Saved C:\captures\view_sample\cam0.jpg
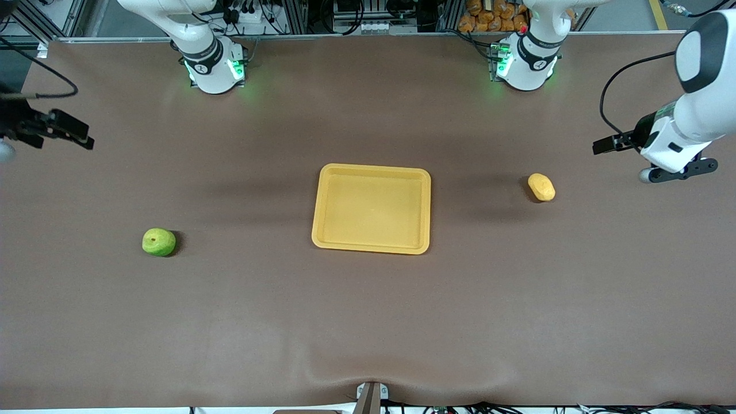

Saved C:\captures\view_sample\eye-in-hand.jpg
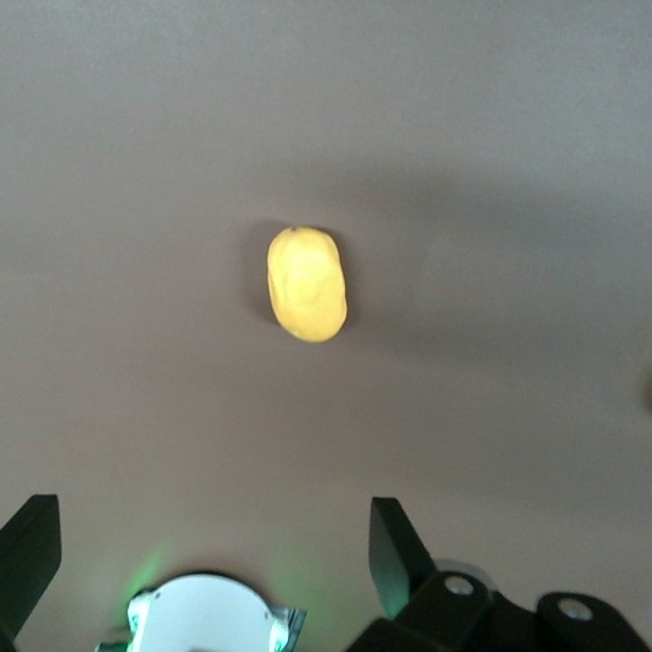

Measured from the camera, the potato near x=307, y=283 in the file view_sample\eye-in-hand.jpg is 35 cm away.
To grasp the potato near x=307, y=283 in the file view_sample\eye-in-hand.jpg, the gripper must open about 5 cm.
